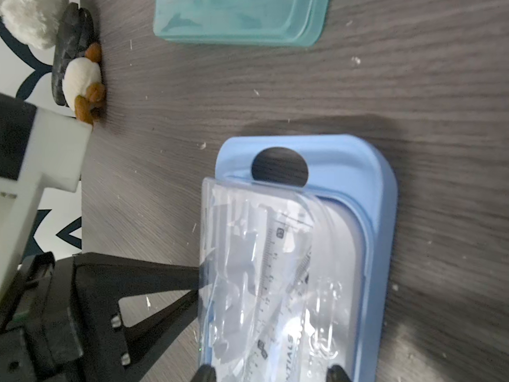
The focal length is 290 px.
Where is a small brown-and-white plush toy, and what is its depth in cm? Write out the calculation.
Pixel: (85, 91)
Endpoints: (62, 86), (101, 82)
Apparent size = √((101 − 62)² + (86 − 82)²) = 39 px
Physical size ≈ 5.1 cm
Distance = focal length × physical size / apparent size = 290 × 5.1 / 39 = 37.9 cm
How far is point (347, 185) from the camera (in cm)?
10.6
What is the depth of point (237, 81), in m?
0.173
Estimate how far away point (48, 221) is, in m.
0.562
